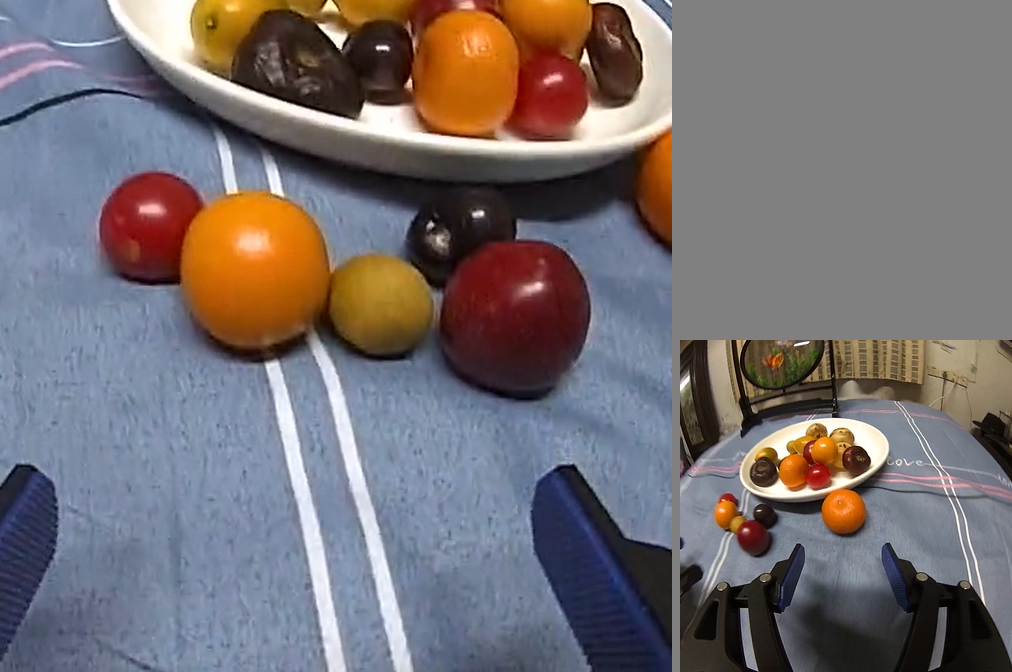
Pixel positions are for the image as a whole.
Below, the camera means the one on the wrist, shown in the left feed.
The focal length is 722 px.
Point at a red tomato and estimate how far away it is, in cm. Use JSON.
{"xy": [148, 225], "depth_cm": 18.8}
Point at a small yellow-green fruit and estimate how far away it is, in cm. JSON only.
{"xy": [381, 304], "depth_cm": 17.9}
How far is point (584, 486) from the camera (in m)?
0.10
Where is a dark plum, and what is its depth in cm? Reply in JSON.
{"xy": [459, 230], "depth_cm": 19.9}
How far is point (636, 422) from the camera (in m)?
0.18
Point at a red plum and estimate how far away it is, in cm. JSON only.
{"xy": [515, 318], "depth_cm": 16.8}
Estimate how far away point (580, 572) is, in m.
0.09
